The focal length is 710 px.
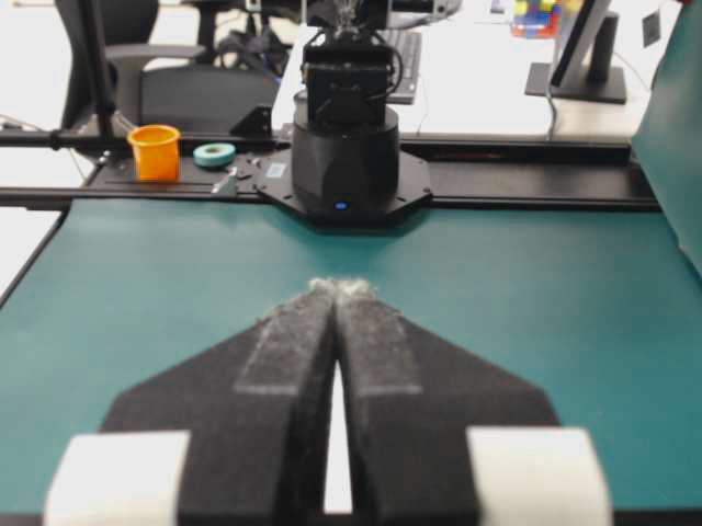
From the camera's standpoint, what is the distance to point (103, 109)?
0.972m

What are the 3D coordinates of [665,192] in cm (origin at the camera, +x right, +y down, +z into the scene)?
(34.8, -8.9, 77.8)

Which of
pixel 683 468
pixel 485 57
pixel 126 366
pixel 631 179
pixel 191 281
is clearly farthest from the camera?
pixel 485 57

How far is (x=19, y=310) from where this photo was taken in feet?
2.146

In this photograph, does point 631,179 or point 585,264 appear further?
point 631,179

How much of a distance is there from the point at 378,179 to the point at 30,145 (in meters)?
0.527

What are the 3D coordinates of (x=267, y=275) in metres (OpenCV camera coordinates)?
(-0.080, 0.002, 0.716)

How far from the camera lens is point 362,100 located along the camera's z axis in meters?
0.708

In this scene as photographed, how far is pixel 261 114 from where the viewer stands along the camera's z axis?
973mm

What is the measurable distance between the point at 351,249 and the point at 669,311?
1.047 ft

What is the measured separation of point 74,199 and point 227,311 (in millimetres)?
310

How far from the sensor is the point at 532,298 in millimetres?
689

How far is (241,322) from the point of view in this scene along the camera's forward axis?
2.116 feet

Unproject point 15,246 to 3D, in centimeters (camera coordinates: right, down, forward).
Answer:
(-35.3, -2.9, 76.1)

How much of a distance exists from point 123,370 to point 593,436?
1.224 ft

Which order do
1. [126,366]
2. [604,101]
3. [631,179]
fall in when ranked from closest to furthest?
1. [126,366]
2. [631,179]
3. [604,101]

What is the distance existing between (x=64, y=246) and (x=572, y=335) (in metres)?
0.522

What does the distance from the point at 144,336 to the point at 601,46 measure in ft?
3.014

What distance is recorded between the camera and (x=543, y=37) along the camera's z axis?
1.471 meters

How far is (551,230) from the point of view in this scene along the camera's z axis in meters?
0.809

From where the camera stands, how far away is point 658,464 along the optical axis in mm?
508

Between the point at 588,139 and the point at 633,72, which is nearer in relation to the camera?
the point at 588,139

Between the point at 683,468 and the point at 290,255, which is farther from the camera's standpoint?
the point at 290,255
